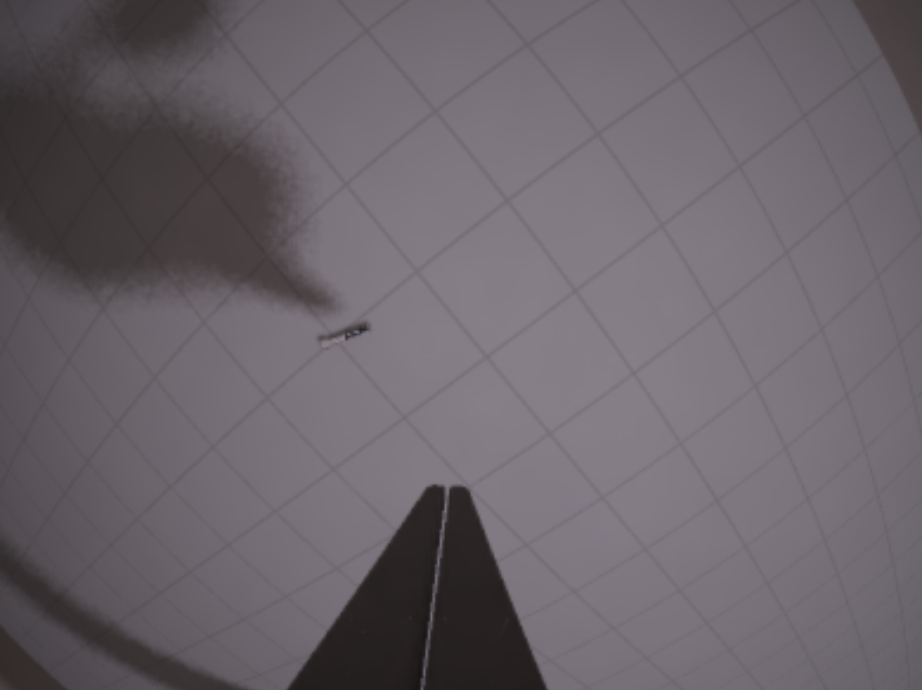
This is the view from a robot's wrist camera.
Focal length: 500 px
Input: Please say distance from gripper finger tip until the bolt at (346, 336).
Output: 9.6cm
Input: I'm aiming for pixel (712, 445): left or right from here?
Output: Right
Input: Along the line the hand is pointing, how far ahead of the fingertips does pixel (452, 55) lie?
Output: 9.0cm
